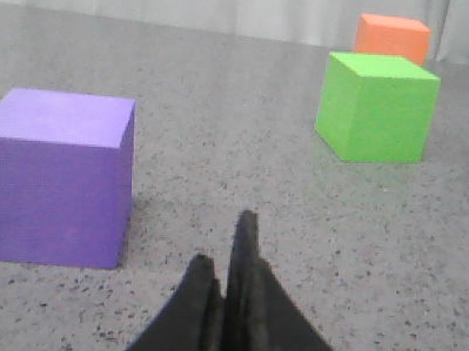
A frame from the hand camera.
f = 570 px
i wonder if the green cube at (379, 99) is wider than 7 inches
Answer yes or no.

no

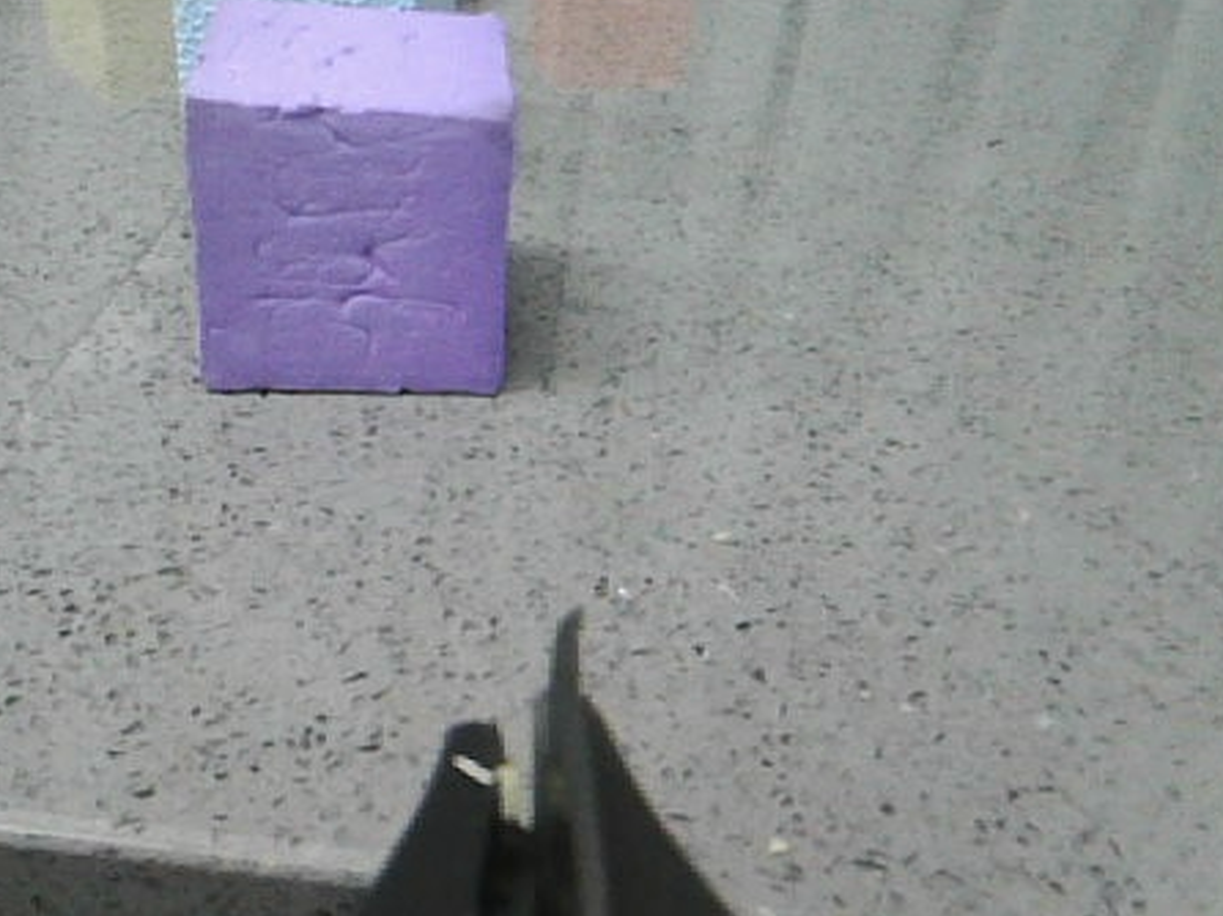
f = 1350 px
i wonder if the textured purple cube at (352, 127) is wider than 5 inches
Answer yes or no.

no

